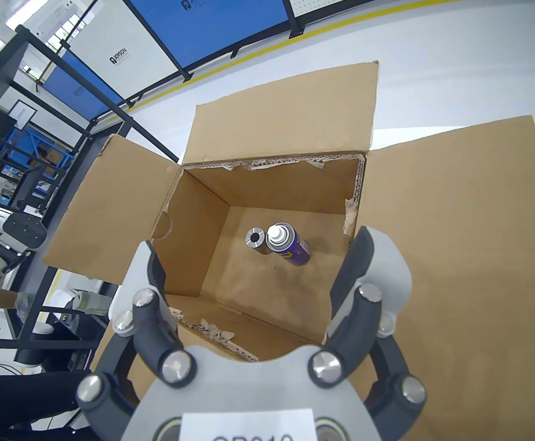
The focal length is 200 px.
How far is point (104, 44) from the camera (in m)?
2.243
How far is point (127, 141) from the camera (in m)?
0.326
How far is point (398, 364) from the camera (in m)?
0.070
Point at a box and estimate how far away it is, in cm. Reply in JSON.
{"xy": [279, 150], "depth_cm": 26.4}
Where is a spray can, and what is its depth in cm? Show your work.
Location: (285, 241)
Edges: (279, 254), (298, 234)
Span in the image = √((298 - 279)² + (254 - 234)²) = 28 px
True span ≈ 3.7 cm
Depth = focal length · true span / span in the image = 200 · 3.7 / 28 = 26.4 cm
